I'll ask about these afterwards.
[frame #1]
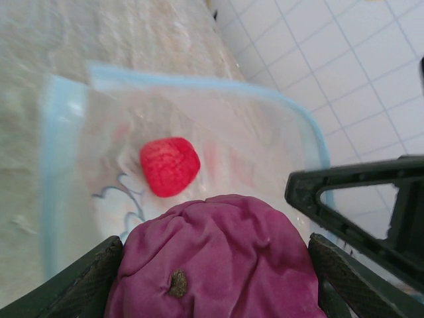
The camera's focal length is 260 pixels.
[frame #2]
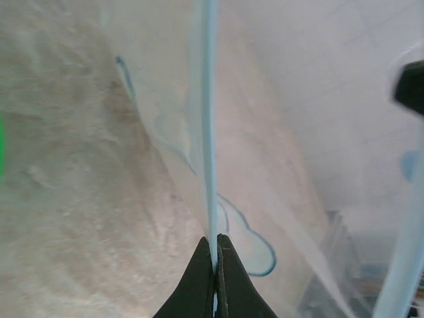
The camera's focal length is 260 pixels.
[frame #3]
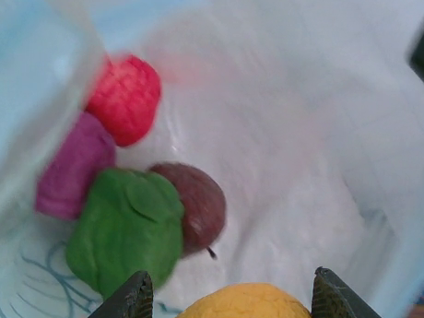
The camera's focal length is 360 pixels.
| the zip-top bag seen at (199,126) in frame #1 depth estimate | 16 inches. |
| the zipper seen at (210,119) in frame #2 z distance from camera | 16 inches. |
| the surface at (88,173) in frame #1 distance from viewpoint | 11 inches. |
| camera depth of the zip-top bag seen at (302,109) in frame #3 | 22 inches. |
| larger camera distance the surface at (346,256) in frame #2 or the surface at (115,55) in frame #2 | The surface at (346,256) in frame #2. |
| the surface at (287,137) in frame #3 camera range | 20 inches. |
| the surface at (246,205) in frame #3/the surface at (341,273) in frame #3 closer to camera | The surface at (246,205) in frame #3. |
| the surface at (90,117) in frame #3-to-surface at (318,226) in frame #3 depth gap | 9 inches. |
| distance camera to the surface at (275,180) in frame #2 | 19 inches. |
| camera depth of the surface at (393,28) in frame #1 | 19 inches. |
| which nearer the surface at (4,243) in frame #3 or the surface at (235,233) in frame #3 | The surface at (4,243) in frame #3. |
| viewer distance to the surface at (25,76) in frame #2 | 9 inches. |
